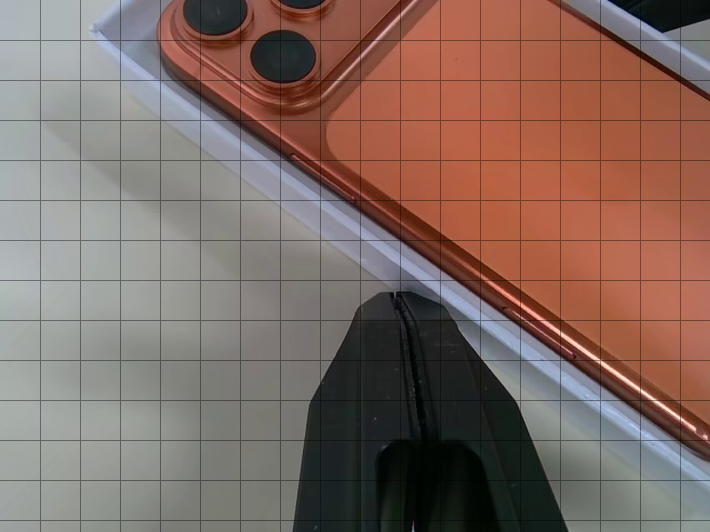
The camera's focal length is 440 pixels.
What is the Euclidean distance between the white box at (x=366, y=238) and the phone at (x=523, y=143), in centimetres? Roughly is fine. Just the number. 4
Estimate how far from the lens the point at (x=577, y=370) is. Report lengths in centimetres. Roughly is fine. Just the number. 8
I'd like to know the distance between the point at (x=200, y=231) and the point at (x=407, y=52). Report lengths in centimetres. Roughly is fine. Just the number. 6
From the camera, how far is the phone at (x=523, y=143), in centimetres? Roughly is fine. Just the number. 9
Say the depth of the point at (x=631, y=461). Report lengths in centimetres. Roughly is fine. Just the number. 9
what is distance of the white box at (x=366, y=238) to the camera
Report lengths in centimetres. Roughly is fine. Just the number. 9
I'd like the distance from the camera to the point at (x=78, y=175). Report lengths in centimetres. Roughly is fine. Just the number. 10
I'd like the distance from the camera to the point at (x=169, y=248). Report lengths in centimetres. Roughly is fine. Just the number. 10
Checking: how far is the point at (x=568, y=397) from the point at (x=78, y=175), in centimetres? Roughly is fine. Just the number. 12
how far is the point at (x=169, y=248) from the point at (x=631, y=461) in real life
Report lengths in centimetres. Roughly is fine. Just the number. 11
